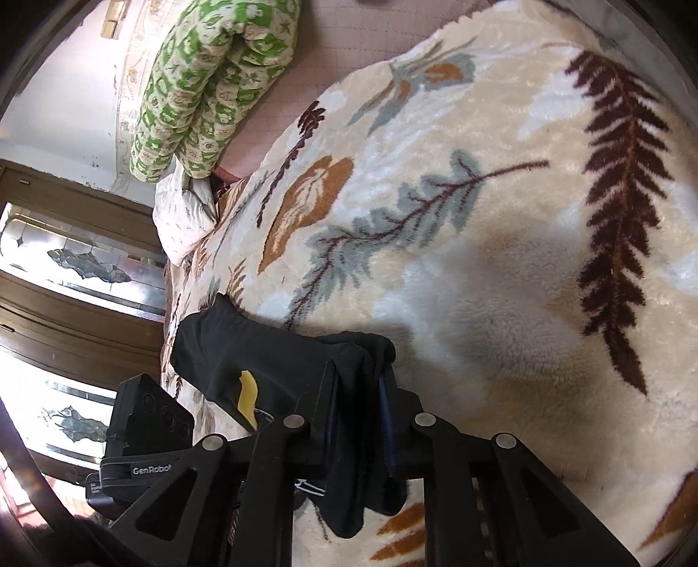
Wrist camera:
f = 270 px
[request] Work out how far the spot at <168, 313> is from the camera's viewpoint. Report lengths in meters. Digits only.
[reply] 0.875
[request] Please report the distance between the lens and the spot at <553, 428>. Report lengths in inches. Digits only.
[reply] 2.8
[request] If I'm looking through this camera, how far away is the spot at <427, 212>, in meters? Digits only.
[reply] 0.145
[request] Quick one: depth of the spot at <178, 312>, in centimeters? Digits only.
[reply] 74.3
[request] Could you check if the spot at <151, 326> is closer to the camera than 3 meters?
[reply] Yes
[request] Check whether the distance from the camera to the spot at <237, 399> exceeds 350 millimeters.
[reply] No
